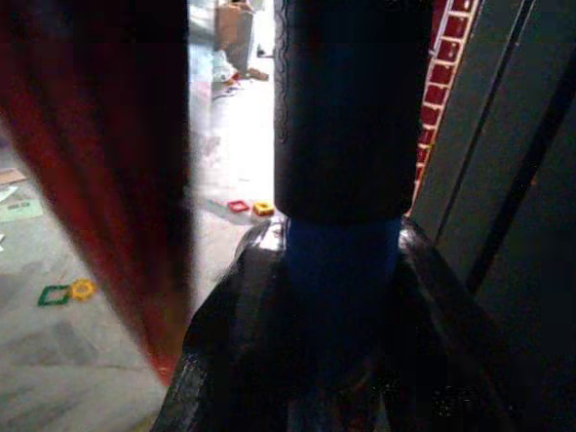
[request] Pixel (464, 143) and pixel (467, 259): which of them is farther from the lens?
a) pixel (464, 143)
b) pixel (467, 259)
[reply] b
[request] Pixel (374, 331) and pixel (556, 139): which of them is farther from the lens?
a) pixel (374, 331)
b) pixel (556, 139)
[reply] b
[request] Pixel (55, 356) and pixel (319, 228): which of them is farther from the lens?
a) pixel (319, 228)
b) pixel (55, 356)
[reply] b
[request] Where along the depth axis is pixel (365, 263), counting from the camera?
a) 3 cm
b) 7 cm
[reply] b
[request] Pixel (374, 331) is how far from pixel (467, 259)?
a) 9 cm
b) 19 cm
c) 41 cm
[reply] c
